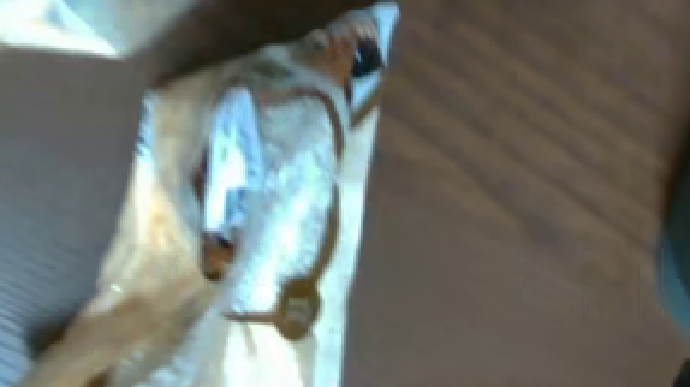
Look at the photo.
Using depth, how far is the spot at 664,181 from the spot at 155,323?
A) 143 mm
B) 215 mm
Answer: B
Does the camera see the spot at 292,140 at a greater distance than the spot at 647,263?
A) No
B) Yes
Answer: A
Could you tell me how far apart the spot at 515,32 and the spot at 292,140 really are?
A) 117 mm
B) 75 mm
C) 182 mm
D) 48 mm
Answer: A
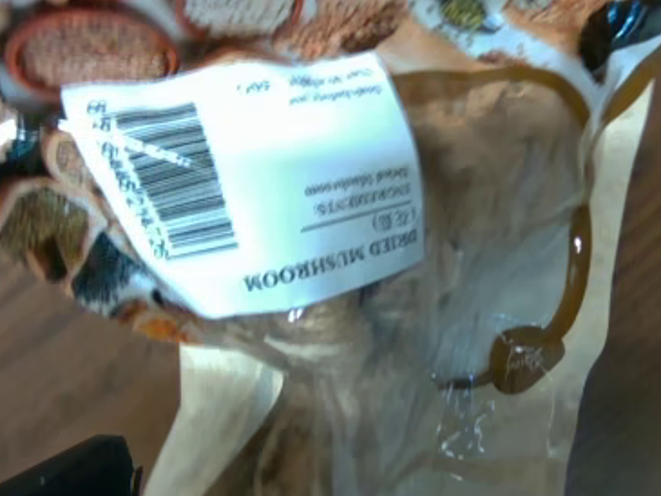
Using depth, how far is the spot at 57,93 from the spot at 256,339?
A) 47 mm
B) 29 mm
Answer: A
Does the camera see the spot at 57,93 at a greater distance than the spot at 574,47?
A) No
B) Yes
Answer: A
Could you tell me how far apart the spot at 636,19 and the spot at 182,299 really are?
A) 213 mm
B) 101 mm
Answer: B
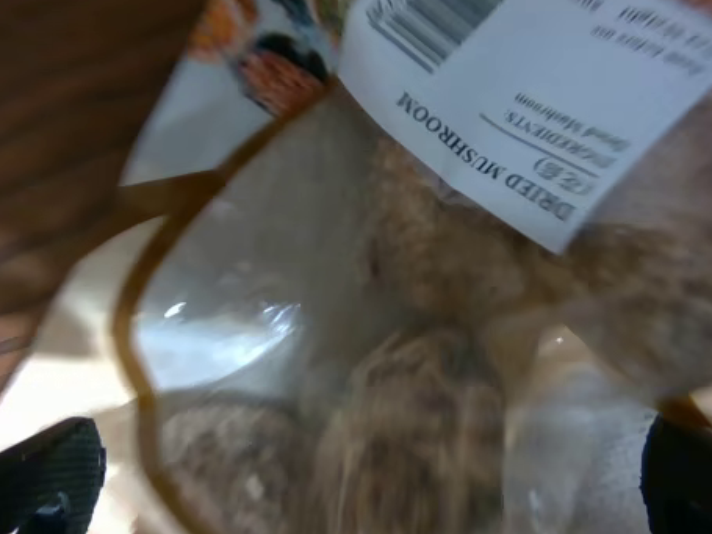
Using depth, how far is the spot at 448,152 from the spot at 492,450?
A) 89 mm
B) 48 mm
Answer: B
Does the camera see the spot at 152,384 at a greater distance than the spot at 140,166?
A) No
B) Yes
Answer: B
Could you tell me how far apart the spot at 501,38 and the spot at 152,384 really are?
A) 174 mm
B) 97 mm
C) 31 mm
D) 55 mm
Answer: B
